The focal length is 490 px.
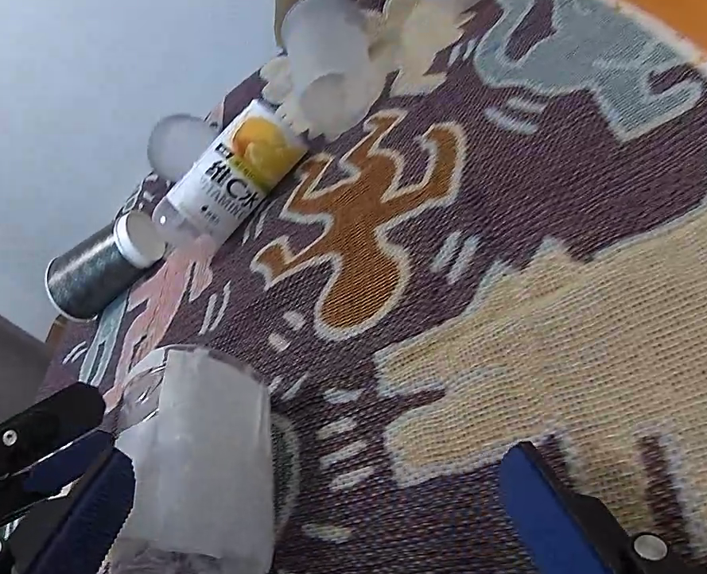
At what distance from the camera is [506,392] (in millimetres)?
159

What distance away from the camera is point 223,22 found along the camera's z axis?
1.550m

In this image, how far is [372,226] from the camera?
0.269 m

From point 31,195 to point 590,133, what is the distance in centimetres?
240.8

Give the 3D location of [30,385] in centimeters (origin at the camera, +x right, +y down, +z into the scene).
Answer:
(-188.4, 56.7, 236.9)

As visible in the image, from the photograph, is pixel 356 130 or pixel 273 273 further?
pixel 356 130

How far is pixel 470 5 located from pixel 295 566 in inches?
16.80

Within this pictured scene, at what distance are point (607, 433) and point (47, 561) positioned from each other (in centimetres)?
14.5

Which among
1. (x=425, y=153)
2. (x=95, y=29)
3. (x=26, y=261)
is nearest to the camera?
(x=425, y=153)

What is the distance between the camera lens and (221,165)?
35.3 centimetres

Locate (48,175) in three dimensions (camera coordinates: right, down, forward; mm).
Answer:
(-1378, -531, 1874)

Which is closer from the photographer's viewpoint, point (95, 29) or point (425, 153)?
point (425, 153)

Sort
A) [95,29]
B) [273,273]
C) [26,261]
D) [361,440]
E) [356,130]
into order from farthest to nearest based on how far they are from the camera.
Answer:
1. [26,261]
2. [95,29]
3. [356,130]
4. [273,273]
5. [361,440]

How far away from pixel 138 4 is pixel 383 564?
1.897m

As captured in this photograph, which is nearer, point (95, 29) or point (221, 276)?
point (221, 276)

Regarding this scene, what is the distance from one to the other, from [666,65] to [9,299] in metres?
3.082

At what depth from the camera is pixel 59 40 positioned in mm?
1472

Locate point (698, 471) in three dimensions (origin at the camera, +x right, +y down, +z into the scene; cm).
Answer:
(9.6, 4.8, 10.2)

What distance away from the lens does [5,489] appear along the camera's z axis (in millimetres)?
187

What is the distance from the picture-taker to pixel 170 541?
0.142 metres

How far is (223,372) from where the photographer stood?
19.7cm

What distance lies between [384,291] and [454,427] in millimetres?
86

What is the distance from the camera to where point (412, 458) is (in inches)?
6.59
